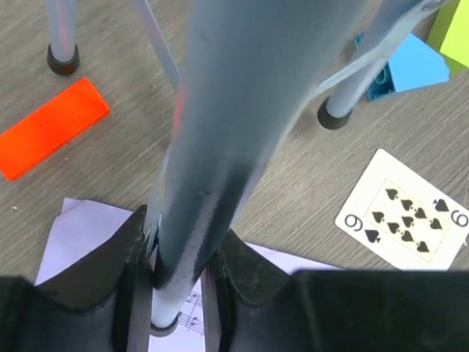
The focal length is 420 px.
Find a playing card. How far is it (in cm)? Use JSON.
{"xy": [400, 217], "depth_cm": 29.0}
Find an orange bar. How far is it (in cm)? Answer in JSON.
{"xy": [55, 123], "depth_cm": 26.0}
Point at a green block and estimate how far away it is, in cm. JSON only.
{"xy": [465, 14], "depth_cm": 27.9}
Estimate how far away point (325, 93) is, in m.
0.287
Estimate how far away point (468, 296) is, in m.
0.034
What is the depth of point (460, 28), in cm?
27.8
